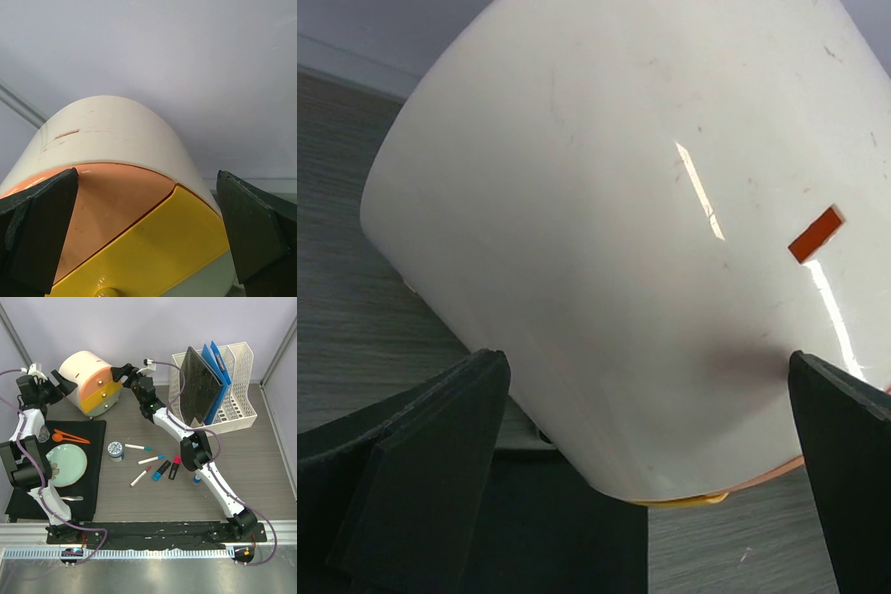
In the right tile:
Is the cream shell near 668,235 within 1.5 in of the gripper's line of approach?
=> yes
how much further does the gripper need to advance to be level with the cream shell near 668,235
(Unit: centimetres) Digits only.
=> 2.7
